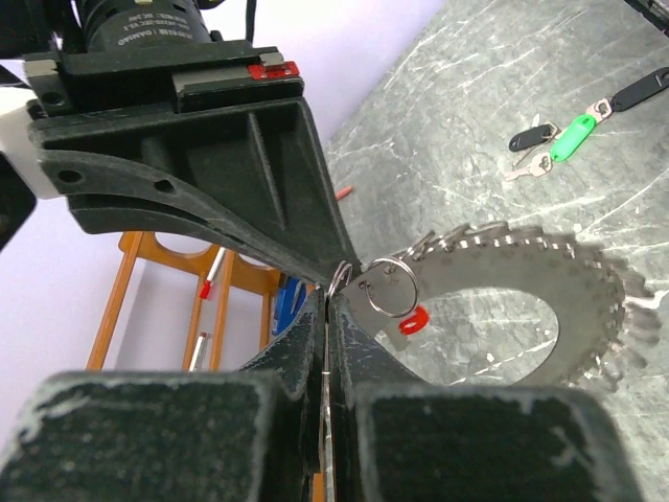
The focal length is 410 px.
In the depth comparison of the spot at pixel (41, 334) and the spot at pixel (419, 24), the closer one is the spot at pixel (41, 334).
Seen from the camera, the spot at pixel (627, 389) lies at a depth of 29.1 centimeters.
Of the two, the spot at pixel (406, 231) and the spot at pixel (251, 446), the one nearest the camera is the spot at pixel (251, 446).
